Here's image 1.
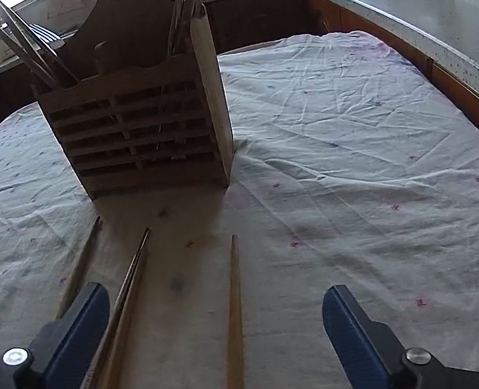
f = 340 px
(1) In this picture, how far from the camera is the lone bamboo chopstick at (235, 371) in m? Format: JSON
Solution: {"result_m": 0.166}
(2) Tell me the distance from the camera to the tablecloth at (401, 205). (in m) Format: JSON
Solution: {"result_m": 0.236}
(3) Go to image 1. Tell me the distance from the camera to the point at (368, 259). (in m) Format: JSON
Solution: {"result_m": 0.207}
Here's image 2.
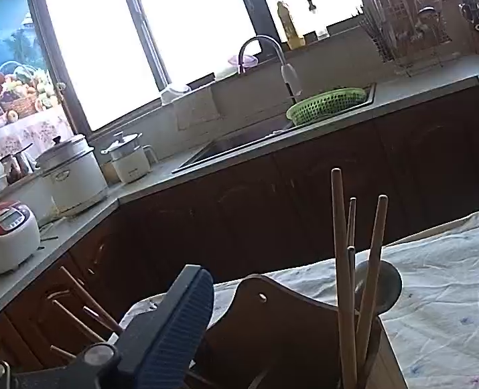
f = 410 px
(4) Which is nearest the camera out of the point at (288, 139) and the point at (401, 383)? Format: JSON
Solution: {"result": "point at (401, 383)"}
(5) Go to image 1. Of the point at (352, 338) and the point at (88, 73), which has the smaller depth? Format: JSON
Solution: {"result": "point at (352, 338)"}
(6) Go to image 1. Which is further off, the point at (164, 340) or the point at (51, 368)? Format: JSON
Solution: {"result": "point at (164, 340)"}
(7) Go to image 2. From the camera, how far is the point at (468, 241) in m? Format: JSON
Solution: {"result_m": 0.467}
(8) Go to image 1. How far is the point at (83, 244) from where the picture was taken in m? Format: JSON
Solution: {"result_m": 0.264}
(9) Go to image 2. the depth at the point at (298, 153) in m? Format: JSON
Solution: {"result_m": 1.344}
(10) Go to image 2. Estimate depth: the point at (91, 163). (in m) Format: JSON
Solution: {"result_m": 1.752}
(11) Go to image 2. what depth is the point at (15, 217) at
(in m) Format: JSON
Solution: {"result_m": 1.312}
